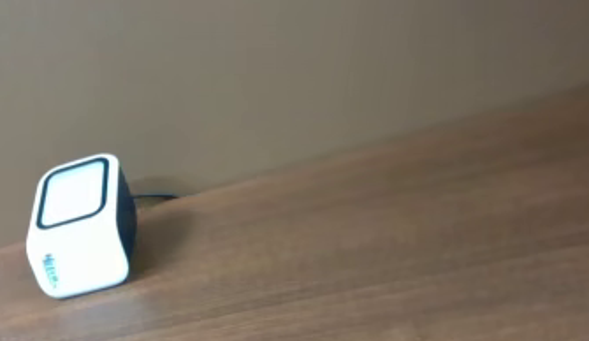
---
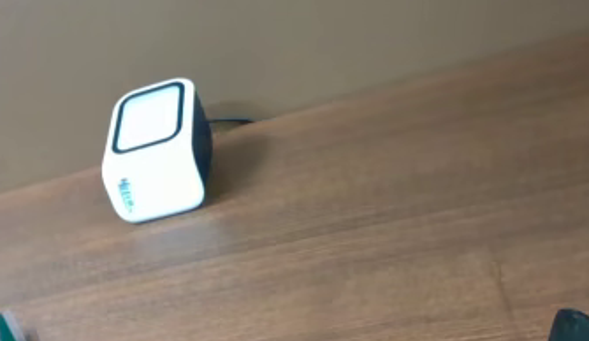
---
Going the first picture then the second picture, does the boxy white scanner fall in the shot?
no
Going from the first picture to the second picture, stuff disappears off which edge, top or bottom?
top
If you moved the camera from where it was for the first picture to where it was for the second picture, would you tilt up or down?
down
